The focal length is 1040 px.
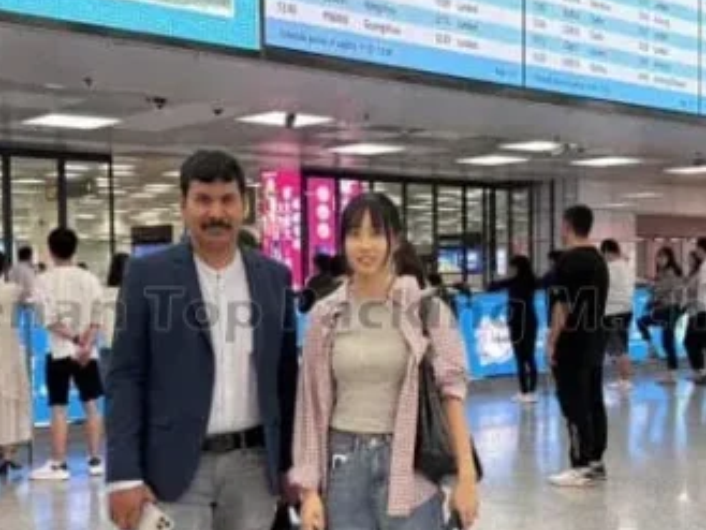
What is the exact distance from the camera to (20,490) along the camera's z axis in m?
6.18

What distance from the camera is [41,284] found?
650cm

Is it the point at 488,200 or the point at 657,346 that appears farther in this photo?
the point at 488,200

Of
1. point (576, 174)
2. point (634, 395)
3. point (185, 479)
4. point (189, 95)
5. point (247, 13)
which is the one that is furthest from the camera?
point (576, 174)

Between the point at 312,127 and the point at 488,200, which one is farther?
the point at 488,200

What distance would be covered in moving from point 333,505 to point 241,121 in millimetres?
9238

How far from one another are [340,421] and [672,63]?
267 inches

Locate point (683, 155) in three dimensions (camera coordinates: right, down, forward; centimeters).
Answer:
(405, -134, 1265)

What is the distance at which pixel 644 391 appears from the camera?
10.3 metres

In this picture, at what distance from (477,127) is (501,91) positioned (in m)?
2.32

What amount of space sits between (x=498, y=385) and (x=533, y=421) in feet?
8.65

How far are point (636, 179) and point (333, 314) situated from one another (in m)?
17.3

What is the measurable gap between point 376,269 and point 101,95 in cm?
770

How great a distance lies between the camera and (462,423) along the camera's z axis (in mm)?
2498

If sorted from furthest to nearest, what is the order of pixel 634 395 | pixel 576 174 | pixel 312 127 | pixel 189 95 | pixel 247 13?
pixel 576 174
pixel 312 127
pixel 634 395
pixel 189 95
pixel 247 13

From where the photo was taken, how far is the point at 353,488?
2.45 meters

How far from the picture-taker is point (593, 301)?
6137mm

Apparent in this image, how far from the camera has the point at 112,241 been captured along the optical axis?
610 inches

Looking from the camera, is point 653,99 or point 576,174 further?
point 576,174

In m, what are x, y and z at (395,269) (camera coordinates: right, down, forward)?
(0.11, 0.01, 2.60)

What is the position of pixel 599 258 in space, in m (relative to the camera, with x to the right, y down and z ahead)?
(1.48, -0.04, 6.20)

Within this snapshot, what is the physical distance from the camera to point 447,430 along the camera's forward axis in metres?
2.47

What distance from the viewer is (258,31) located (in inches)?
240
